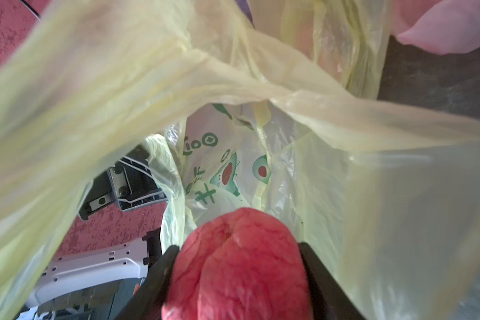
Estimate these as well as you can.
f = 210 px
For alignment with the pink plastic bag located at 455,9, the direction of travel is right.
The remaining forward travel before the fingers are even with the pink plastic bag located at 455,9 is 135 millimetres.
